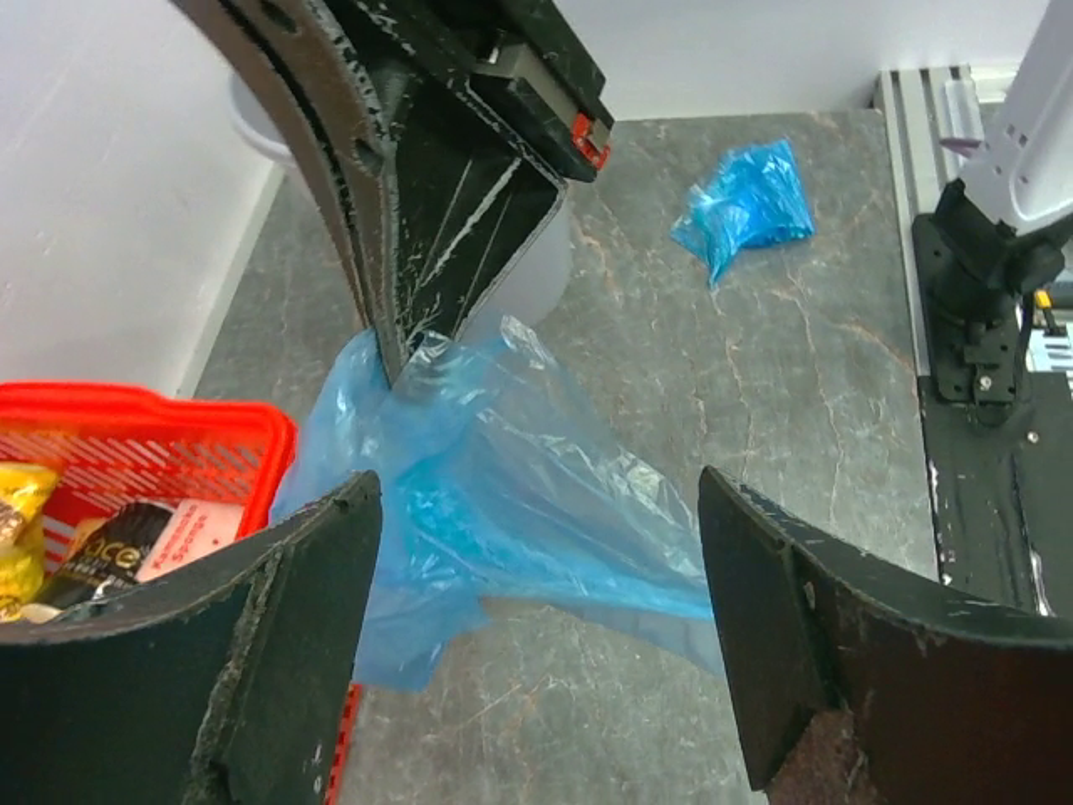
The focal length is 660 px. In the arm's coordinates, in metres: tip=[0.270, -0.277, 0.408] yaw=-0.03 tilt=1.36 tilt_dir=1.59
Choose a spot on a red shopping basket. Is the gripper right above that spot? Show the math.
Red shopping basket: pixel (121, 445)
Spot straight below the gripper: (663, 670)
Error right in the picture ≈ -0.323 m
Error up in the picture ≈ 0.123 m
Picture right, in the arm's axes = (cos(yaw), sin(yaw)) = (cos(-0.03), sin(-0.03)) = (1.000, -0.030)
Picture up, in the arm's axes = (-sin(yaw), cos(yaw)) = (0.030, 1.000)
Move = error right × picture right + error up × picture up = -0.323 × (1.000, -0.030) + 0.123 × (0.030, 1.000) = (-0.319, 0.133) m
Goal = tip + move = (0.270, -0.277) + (-0.319, 0.133) = (-0.049, -0.144) m
Length of the move = √((-0.319)² + 0.133²) = 0.346 m
Lined up (within 0.02 m)? 0.346 ≥ 0.02, so no
